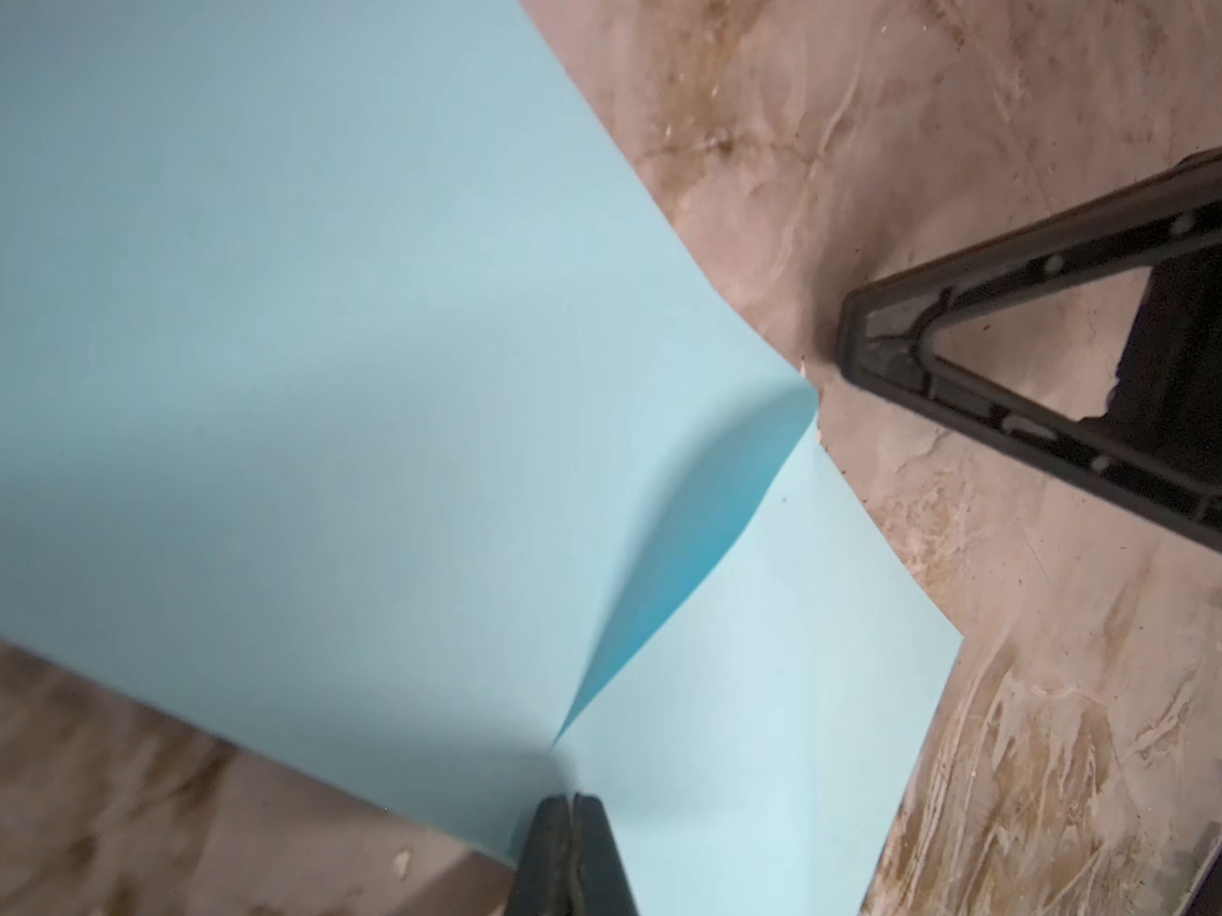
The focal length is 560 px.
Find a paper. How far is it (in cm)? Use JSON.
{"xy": [292, 395], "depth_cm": 7.1}
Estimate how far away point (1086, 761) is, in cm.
21.6
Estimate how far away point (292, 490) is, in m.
0.072
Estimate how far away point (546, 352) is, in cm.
8.8
